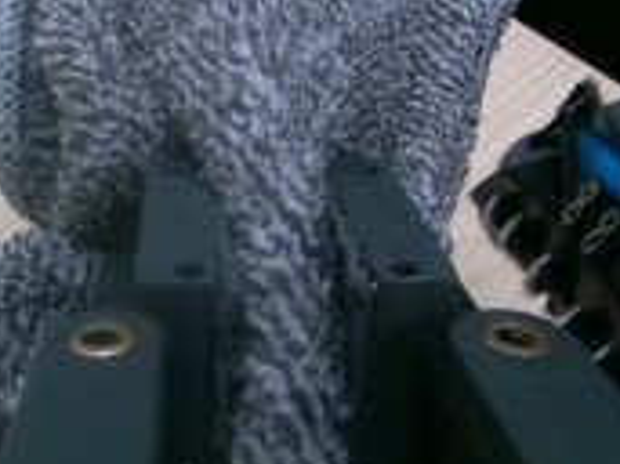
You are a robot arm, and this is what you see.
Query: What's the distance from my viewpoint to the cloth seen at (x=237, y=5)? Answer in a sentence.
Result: The camera sees the cloth seen at (x=237, y=5) at a depth of 0.098 m.
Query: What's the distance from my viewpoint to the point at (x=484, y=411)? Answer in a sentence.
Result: The camera sees the point at (x=484, y=411) at a depth of 0.068 m.
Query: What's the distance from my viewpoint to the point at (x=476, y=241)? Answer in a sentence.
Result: The camera sees the point at (x=476, y=241) at a depth of 0.339 m.
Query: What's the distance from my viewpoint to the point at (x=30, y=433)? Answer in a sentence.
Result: The camera sees the point at (x=30, y=433) at a depth of 0.059 m.
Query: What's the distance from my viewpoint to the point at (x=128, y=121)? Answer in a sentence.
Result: The camera sees the point at (x=128, y=121) at a depth of 0.096 m.
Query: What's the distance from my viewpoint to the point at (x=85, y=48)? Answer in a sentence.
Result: The camera sees the point at (x=85, y=48) at a depth of 0.094 m.
